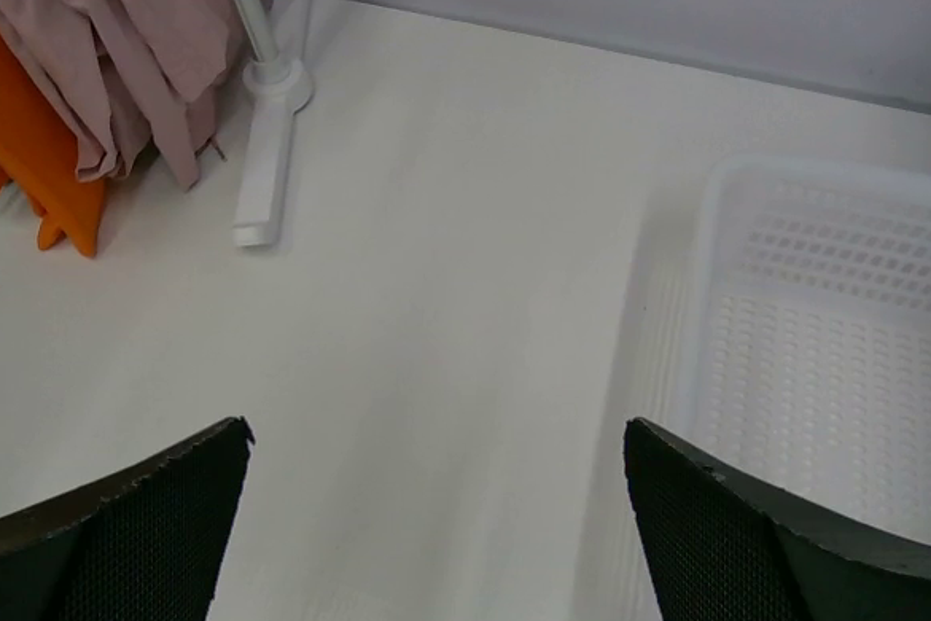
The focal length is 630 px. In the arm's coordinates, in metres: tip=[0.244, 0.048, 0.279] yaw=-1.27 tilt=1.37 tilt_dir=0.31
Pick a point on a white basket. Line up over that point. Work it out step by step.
White basket: at (817, 382)
Going straight down, the gripper lands at: (446, 583)
Error right in the picture ≈ 0.266 m
Error up in the picture ≈ 0.134 m
Picture right, in the arm's axes = (cos(yaw), sin(yaw)) = (cos(-1.27), sin(-1.27)) = (0.296, -0.955)
Picture up, in the arm's axes = (-sin(yaw), cos(yaw)) = (0.955, 0.296)
Move = error right * picture right + error up * picture up = 0.266 * (0.296, -0.955) + 0.134 * (0.955, 0.296) = (0.207, -0.214) m
New position = tip + move = (0.244, 0.048) + (0.207, -0.214) = (0.451, -0.166) m
Length of the move = sqrt(0.207^2 + (-0.214)^2) = 0.298 m
Lined up before the move (within 0.02 m)? 0.298 >= 0.02, so no
